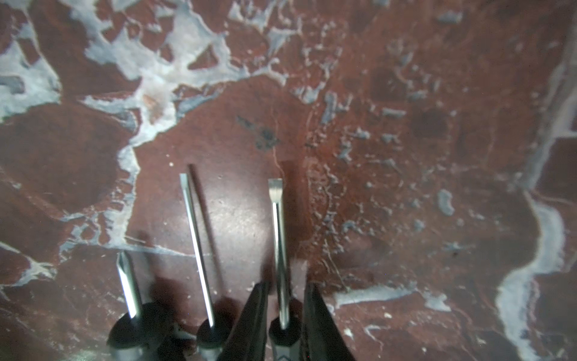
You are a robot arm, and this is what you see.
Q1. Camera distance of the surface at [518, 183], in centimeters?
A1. 6.7 cm.

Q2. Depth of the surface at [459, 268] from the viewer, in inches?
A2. 3.2 in.

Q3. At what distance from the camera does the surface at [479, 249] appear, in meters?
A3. 0.077 m.

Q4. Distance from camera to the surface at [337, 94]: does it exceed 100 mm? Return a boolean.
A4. False

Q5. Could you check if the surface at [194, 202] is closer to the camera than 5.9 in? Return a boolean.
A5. True

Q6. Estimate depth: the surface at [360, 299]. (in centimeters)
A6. 9.4 cm.

